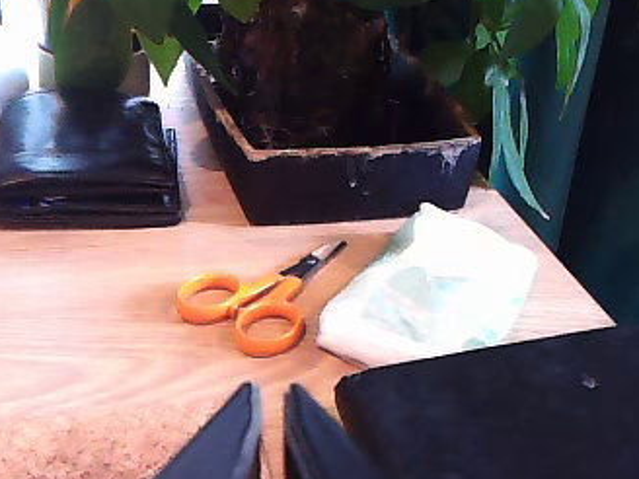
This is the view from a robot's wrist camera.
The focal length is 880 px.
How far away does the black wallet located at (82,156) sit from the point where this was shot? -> 416mm
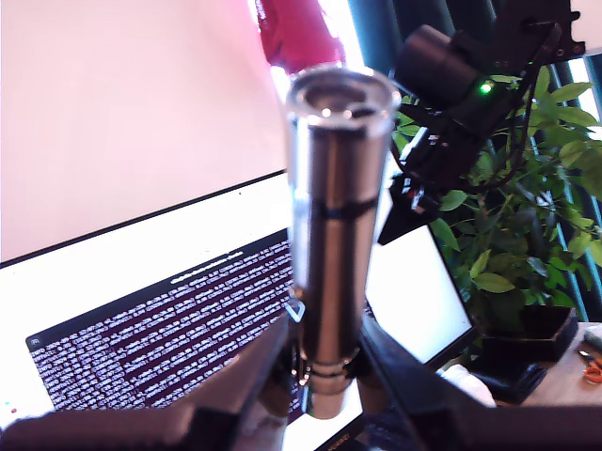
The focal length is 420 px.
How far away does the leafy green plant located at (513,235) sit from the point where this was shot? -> 686mm
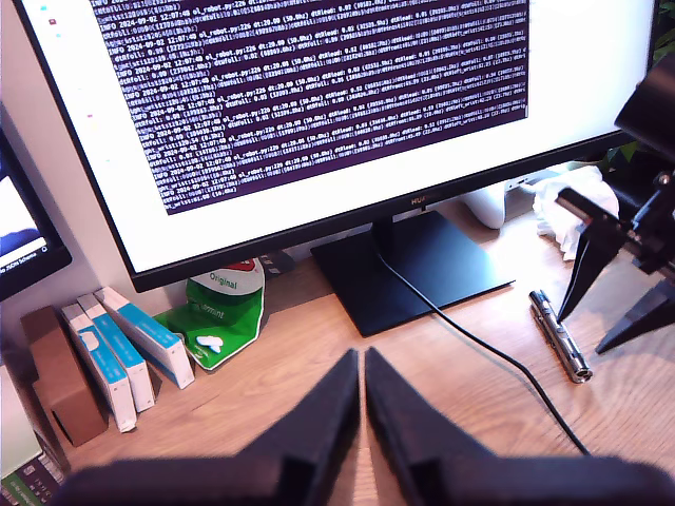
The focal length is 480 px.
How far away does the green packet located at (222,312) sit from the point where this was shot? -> 523mm
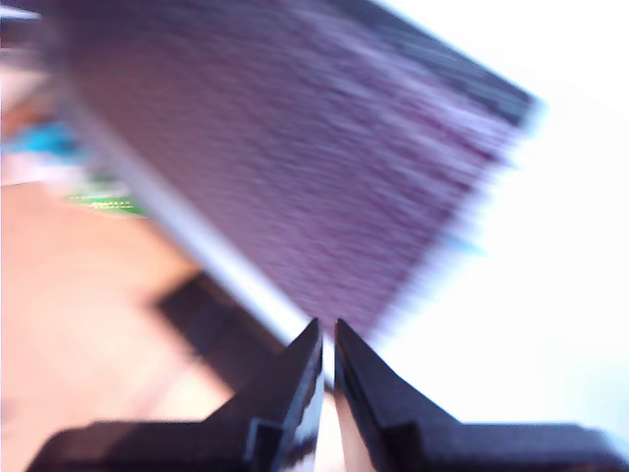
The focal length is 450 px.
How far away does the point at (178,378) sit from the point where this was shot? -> 420mm
